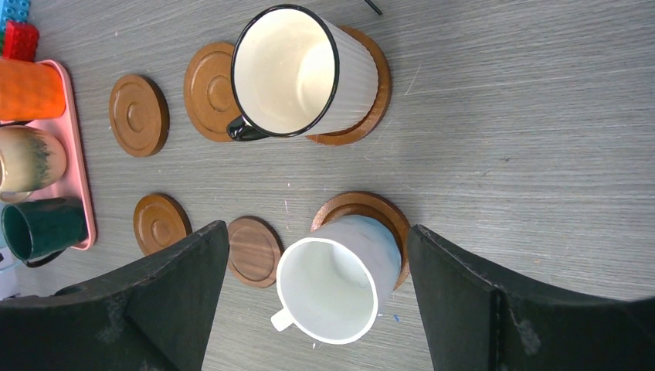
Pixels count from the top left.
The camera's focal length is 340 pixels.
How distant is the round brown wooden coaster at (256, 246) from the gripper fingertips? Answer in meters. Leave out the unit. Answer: 0.268
